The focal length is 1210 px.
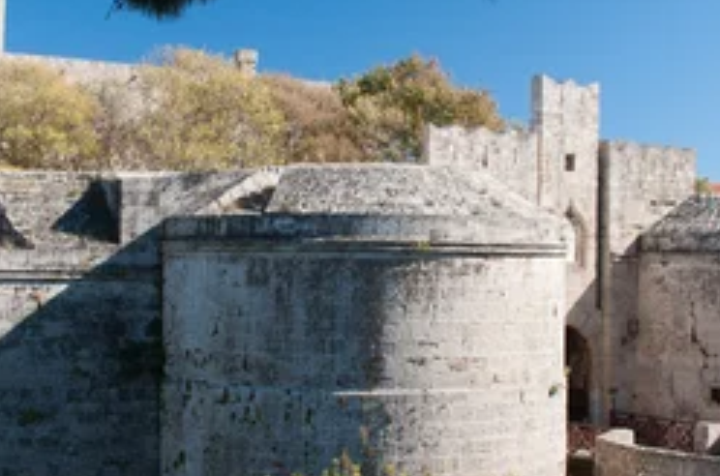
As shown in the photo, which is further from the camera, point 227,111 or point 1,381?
point 227,111

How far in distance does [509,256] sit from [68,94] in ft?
67.6

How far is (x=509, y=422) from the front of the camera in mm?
12342

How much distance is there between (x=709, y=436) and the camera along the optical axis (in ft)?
55.4

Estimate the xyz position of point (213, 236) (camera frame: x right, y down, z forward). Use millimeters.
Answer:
(-1544, -17, 12676)

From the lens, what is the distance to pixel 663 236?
1849cm

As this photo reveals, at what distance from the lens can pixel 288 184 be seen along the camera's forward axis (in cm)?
1270

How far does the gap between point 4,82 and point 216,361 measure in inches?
818

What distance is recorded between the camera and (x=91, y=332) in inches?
547

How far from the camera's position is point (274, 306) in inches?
475

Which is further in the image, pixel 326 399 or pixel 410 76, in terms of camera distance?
pixel 410 76

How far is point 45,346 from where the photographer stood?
13747 millimetres

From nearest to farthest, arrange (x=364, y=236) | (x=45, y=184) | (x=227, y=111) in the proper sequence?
(x=364, y=236) < (x=45, y=184) < (x=227, y=111)

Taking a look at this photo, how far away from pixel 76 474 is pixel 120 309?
1930mm

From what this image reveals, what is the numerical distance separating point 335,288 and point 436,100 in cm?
1848

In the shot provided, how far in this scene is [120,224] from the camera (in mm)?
14152

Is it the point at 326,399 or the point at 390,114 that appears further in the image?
the point at 390,114

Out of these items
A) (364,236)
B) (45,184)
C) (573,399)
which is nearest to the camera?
(364,236)

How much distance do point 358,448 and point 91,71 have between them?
28.4 m

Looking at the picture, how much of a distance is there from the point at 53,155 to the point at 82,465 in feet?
54.6

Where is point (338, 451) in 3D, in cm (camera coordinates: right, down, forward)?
(-22, 207, 1181)

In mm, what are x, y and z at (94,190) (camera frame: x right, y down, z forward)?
(-3243, -585, 14659)

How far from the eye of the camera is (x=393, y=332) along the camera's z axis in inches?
467
